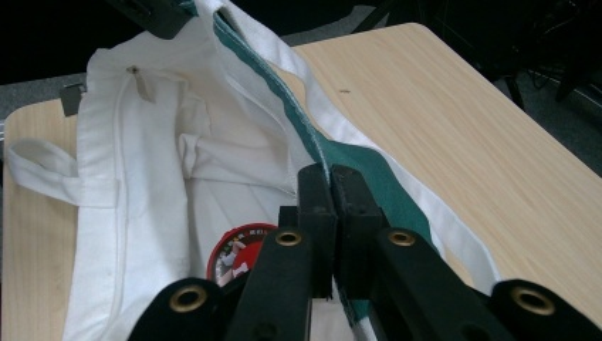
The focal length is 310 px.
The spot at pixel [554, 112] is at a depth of 137 cm.
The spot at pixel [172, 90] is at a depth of 31 cm.
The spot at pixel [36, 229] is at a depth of 27 cm.
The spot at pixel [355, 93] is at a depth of 41 cm.
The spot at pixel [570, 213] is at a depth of 33 cm.
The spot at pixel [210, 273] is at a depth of 19 cm.
